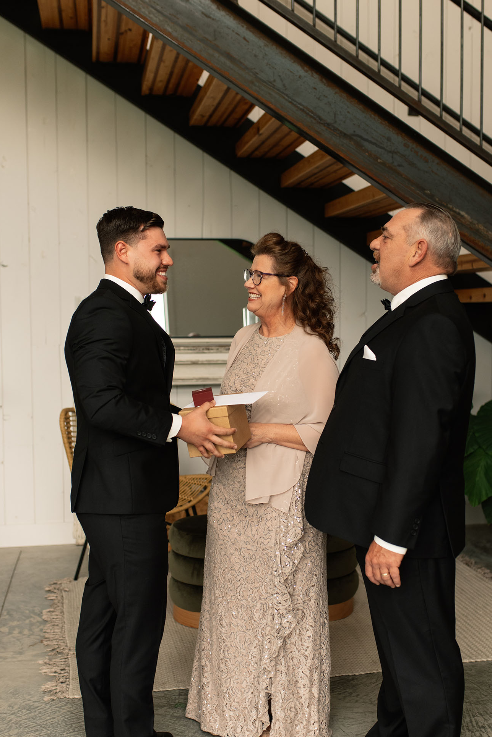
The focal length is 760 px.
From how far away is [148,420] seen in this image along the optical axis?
223cm

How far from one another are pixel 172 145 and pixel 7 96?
106 cm

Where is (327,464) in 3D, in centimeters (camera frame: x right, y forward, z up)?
(25, 228, -29)

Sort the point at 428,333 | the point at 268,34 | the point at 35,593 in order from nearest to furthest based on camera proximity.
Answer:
the point at 428,333
the point at 268,34
the point at 35,593

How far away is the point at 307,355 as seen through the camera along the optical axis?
103 inches

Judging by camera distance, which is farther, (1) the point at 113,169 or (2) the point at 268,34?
(1) the point at 113,169

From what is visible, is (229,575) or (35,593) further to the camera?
(35,593)

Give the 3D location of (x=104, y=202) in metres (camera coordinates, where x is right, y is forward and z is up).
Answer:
(-0.92, 5.02, 1.08)

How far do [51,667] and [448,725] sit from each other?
6.00 feet

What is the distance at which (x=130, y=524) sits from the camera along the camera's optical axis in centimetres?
231

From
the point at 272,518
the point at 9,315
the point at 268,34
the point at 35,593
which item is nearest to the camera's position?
the point at 272,518

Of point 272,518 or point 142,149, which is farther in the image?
point 142,149

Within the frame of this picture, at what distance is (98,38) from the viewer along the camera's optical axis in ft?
14.3

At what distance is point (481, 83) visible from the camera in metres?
3.78

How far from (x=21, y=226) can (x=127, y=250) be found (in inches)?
111

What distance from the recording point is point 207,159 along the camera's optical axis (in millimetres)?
5132

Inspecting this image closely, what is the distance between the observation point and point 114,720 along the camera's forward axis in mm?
2327

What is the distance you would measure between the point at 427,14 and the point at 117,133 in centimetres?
239

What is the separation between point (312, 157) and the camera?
4.25 meters

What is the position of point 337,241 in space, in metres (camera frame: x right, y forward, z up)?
(0.64, 5.31, 0.89)

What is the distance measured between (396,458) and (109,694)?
1327 millimetres

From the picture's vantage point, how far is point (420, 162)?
3419 millimetres

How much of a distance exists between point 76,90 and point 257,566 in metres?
3.61
